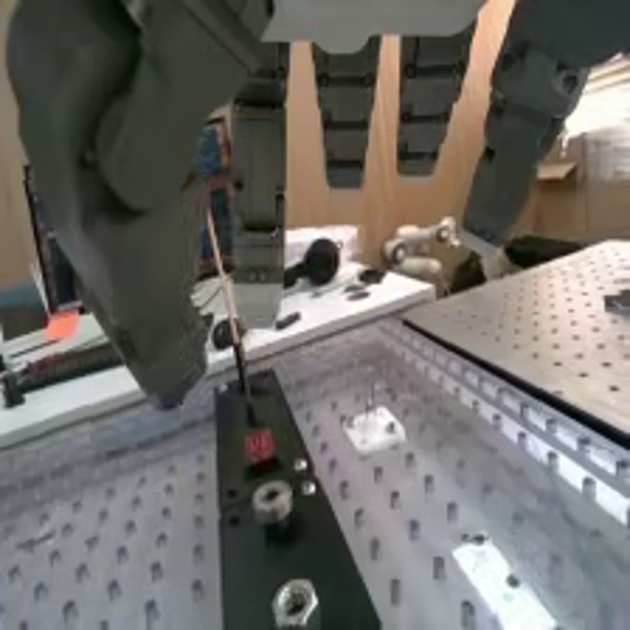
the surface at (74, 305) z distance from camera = 105.3 cm
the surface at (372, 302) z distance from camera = 89.0 cm
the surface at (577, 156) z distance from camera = 266.1 cm
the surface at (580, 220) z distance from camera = 268.8 cm
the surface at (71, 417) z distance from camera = 70.6 cm
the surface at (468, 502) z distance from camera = 23.0 cm
